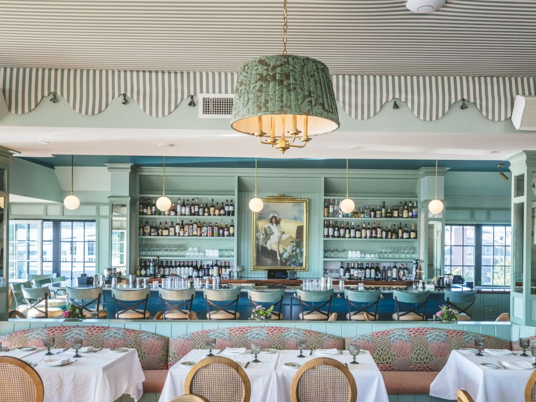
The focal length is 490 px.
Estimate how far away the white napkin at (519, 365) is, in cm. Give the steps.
Edge pixels: (501, 364), (533, 366)
Physical size ≈ 25.2 cm
Size in pixels = √((533 − 501)² + (366 − 364)²) = 32 px
Depth = focal length × physical size ÷ size in pixels = 490 × 25.2 ÷ 32 = 385.9 cm
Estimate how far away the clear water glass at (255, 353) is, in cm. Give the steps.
Edge pixels: (255, 342), (255, 362)
Physical size ≈ 16.4 cm
Size in pixels = 362 − 342 = 20 px
Depth = focal length × physical size ÷ size in pixels = 490 × 16.4 ÷ 20 = 401.8 cm
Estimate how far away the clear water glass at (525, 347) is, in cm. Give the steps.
Edge pixels: (524, 337), (524, 356)
Physical size ≈ 16.3 cm
Size in pixels = 356 − 337 = 19 px
Depth = focal length × physical size ÷ size in pixels = 490 × 16.3 ÷ 19 = 420.4 cm
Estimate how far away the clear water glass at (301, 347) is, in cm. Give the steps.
Edge pixels: (301, 338), (301, 357)
Physical size ≈ 16.0 cm
Size in pixels = 357 − 338 = 19 px
Depth = focal length × physical size ÷ size in pixels = 490 × 16.0 ÷ 19 = 412.6 cm
